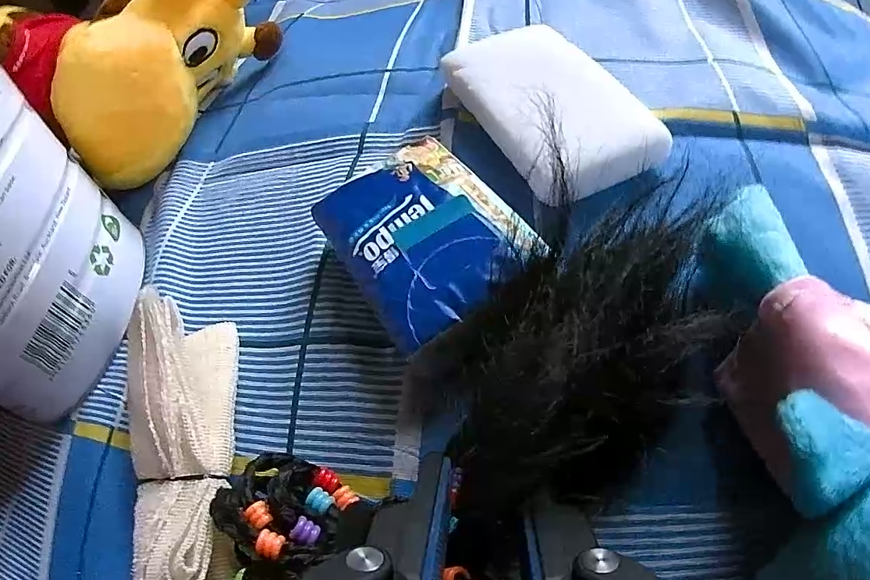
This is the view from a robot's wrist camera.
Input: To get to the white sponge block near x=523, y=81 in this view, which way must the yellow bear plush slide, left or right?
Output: Right
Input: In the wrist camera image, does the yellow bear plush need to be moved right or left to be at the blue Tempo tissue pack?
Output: Right
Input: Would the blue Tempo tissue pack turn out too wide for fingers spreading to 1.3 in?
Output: Yes
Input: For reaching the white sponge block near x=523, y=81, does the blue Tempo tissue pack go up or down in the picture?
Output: Up
